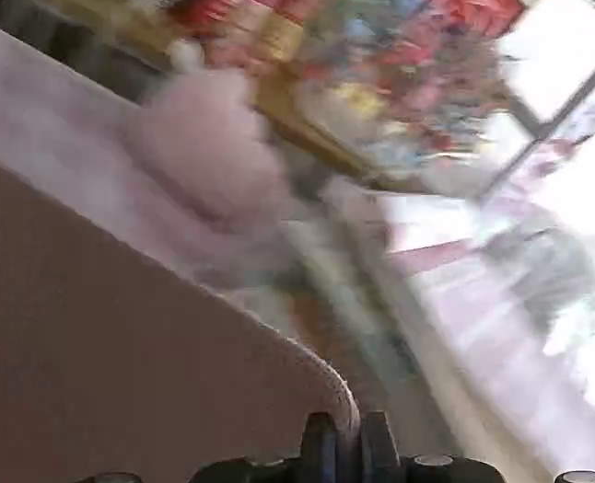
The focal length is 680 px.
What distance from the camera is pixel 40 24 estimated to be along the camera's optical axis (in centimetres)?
47.5

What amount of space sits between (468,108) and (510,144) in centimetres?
6.0

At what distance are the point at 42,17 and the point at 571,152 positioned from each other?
0.459m

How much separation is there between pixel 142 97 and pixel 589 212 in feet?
1.384

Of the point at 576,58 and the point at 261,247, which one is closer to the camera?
the point at 261,247

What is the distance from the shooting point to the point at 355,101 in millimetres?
598

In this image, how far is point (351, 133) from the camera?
61.2 cm

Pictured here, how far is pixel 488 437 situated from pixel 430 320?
0.069 metres

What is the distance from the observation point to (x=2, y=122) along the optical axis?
37.2 centimetres

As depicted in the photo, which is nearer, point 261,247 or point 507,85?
point 261,247

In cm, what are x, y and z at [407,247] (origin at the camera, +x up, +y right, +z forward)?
(-0.3, 6.1, 37.9)

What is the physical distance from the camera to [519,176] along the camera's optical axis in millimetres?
594

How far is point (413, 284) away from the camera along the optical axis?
1.166 feet

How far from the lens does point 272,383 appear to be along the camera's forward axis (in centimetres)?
15.7

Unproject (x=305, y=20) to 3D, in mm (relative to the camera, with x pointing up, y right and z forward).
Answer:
(192, 5, 578)

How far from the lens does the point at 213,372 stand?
0.535 feet

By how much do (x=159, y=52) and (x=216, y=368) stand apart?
0.397 meters

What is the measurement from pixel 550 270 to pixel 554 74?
0.703 feet

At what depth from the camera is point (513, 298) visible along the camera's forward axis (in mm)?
482

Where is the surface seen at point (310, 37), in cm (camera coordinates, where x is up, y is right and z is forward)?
(17.8, 1.0, 58.1)
